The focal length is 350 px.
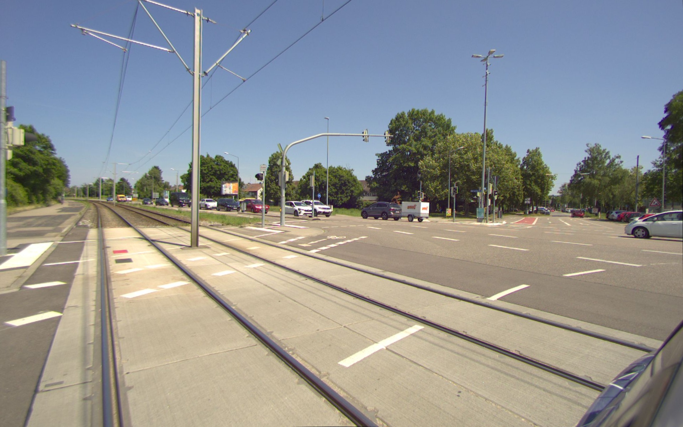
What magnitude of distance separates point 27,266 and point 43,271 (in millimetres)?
722

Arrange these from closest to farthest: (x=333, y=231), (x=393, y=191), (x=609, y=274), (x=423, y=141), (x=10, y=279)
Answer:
(x=10, y=279) < (x=609, y=274) < (x=333, y=231) < (x=423, y=141) < (x=393, y=191)

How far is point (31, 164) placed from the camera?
47866mm

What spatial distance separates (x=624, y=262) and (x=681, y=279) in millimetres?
2088

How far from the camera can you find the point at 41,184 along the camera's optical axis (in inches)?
2167

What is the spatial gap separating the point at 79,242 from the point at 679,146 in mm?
82351

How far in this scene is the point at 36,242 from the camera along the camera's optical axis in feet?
36.6

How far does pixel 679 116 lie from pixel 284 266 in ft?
243

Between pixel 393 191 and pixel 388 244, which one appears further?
pixel 393 191

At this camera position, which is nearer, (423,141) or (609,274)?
(609,274)

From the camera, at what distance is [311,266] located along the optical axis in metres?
8.26

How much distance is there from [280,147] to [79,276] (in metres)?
15.2

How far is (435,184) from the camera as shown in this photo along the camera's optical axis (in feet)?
159

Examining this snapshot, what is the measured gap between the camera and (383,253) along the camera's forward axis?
10.5 meters

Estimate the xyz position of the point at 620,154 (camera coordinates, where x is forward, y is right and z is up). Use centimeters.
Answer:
(7899, 6347, 1173)

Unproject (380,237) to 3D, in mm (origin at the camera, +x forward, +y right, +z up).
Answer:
(14399, 1776, -1109)

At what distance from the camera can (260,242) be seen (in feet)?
42.7

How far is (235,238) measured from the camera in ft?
45.7

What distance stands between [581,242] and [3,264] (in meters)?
17.4

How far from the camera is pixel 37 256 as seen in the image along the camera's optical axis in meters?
8.58

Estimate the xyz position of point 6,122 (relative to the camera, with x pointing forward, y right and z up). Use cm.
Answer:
(844, -790, 200)

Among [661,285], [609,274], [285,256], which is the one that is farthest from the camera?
[285,256]

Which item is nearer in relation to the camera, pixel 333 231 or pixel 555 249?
pixel 555 249
